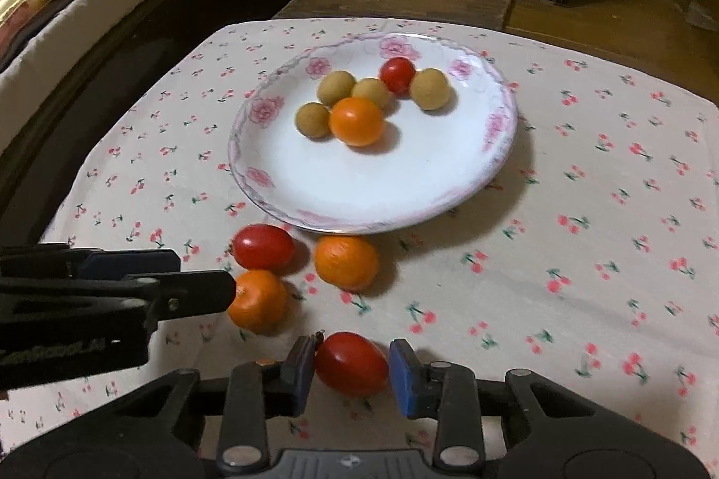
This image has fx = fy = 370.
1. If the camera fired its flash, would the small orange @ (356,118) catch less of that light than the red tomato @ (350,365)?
yes
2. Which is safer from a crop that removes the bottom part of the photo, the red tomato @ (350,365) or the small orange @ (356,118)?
the small orange
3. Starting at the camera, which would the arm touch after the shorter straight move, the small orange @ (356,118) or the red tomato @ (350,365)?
the red tomato
